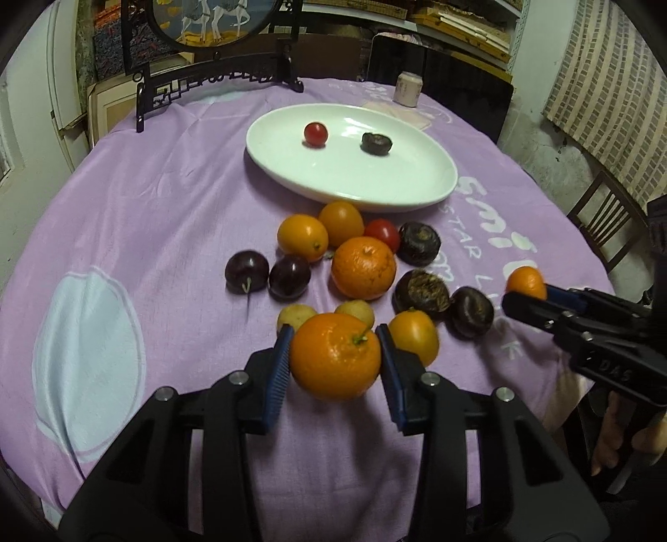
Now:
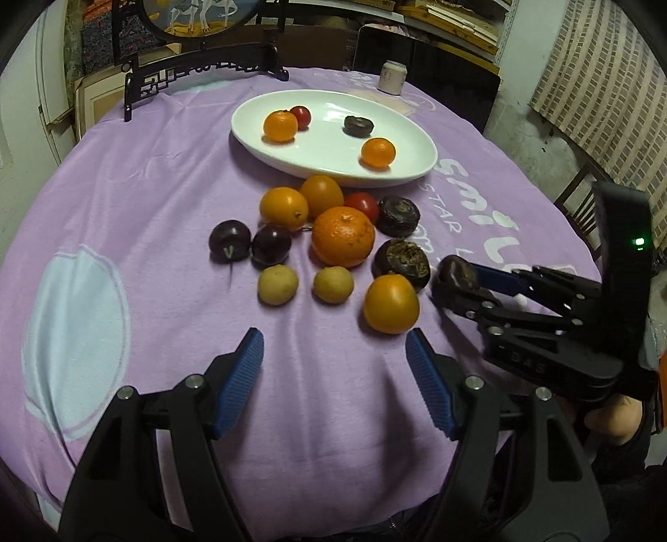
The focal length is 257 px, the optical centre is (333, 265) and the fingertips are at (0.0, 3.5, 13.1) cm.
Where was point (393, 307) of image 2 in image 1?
[413, 345]
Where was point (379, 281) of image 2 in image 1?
[400, 318]
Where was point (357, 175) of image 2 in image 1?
[377, 200]
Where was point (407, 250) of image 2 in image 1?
[429, 284]
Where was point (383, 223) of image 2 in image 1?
[403, 251]
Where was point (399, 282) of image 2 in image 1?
[419, 318]
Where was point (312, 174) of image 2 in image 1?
[331, 200]
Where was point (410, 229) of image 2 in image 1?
[431, 257]
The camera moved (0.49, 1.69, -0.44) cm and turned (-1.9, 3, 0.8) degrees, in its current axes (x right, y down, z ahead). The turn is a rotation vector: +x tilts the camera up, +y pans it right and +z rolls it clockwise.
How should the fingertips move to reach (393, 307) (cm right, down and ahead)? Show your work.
In image 1: (413, 345)
Lens distortion: too large to triangulate
Estimated depth ≈ 14.0 cm
Right of the camera ≈ 3.4 cm
Down from the camera ≈ 2.4 cm
Offset = (right, down, depth) - fingertips = (3.4, 2.4, 14.0) - (0.0, 3.5, 13.1) = (3.4, -1.1, 0.9) cm
Would the fingertips close on that exact spot? maybe
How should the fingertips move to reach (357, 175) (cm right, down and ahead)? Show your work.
In image 1: (377, 200)
Lens distortion: too large to triangulate
Estimated depth ≈ 20.6 cm
Right of the camera ≈ 2.0 cm
Down from the camera ≈ -7.6 cm
Offset = (right, down, depth) - fingertips = (2.0, -7.6, 20.6) - (0.0, 3.5, 13.1) = (2.0, -11.1, 7.5) cm
Would the fingertips close on that exact spot? no
